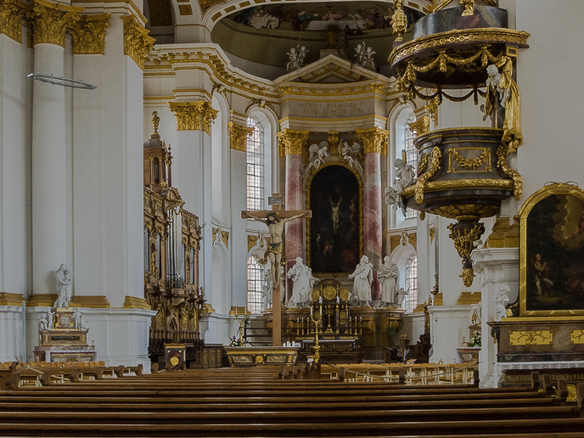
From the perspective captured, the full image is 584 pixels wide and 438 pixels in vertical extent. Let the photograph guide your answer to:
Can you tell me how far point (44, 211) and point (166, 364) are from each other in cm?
493

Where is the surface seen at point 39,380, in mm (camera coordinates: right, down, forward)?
(-2604, 1665, 10599)

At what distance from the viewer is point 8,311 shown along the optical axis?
742 inches

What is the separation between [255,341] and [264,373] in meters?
11.9

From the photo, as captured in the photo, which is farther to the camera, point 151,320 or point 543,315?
point 151,320

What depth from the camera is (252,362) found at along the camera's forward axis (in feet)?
75.9

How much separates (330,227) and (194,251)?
19.4 ft

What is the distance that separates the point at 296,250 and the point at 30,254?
488 inches

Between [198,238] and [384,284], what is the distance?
6.35 m

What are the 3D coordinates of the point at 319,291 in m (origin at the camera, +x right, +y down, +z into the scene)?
(0.83, 2.16, 30.41)

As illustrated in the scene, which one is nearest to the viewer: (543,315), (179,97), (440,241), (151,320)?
(543,315)

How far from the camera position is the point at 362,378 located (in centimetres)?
1610

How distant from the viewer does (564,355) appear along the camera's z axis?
32.5 ft

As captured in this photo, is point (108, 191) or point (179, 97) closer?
point (108, 191)

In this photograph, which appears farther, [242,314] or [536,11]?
[242,314]

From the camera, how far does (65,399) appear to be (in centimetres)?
733

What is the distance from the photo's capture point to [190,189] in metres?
27.9

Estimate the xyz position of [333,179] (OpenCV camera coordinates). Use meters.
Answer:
(1.30, -1.24, 31.81)

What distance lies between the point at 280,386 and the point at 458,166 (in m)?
3.70

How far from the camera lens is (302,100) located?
104 feet

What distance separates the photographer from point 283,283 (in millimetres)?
30748

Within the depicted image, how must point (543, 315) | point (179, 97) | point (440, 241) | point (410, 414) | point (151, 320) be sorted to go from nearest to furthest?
point (410, 414) → point (543, 315) → point (440, 241) → point (151, 320) → point (179, 97)

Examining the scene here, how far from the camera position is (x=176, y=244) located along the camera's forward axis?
2520 centimetres
